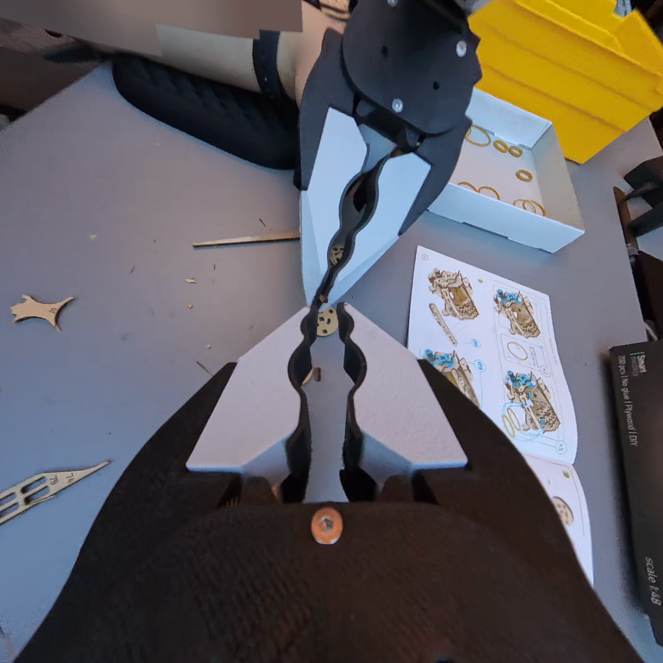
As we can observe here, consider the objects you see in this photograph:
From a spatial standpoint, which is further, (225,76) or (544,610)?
(225,76)

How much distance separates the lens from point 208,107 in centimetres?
22.9

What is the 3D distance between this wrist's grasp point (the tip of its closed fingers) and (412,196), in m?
0.079

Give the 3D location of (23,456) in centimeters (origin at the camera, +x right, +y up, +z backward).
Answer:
(-14.9, -6.1, -13.4)

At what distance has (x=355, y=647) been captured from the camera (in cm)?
3.8

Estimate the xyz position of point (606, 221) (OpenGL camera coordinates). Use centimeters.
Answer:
(35.0, 14.0, -35.3)

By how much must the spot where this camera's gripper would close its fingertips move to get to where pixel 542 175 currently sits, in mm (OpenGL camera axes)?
(260, 178, -188)

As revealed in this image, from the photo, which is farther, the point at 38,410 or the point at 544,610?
the point at 38,410

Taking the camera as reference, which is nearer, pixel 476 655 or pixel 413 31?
pixel 476 655

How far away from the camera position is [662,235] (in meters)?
0.374

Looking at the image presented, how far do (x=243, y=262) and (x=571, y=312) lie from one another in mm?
306

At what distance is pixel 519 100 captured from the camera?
0.338 m

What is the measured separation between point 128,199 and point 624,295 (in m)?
0.478

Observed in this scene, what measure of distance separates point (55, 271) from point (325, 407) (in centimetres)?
18.6

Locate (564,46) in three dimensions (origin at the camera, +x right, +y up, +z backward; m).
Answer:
(0.240, 0.294, -0.287)

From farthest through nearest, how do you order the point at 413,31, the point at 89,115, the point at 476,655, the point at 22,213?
the point at 89,115 > the point at 22,213 > the point at 413,31 > the point at 476,655

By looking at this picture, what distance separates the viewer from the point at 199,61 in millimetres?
221

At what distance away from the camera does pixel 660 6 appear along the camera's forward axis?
2409 mm

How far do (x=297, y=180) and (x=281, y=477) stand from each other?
242mm

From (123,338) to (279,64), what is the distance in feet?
0.725

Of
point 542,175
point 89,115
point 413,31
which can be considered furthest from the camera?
point 542,175

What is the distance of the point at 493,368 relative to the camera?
21.8 centimetres

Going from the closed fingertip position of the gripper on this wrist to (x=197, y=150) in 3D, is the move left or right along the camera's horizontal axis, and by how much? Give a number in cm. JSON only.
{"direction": "left", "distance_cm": 11.1}

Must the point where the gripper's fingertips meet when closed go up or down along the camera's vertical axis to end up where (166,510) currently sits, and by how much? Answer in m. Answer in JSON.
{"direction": "down", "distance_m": 0.049}

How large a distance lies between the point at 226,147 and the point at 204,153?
0.019 metres

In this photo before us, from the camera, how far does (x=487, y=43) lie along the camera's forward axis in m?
0.299

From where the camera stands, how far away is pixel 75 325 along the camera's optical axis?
0.162 metres
